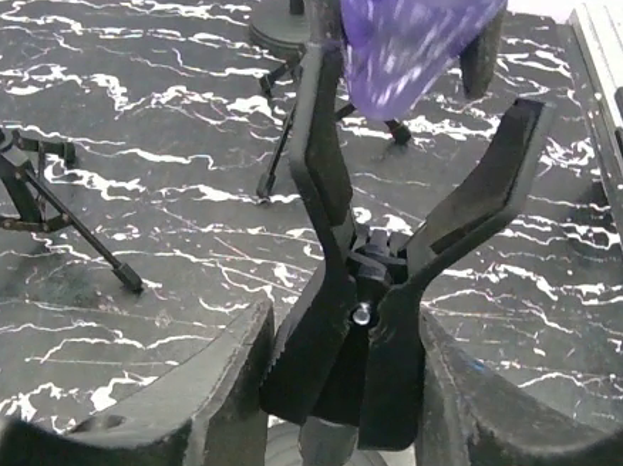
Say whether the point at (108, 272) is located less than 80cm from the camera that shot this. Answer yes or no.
Yes.

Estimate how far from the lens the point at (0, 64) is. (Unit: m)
0.581

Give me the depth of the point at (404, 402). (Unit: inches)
4.5

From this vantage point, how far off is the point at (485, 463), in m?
0.064

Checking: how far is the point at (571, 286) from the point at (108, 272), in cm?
36.3

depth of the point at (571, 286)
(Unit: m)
0.438

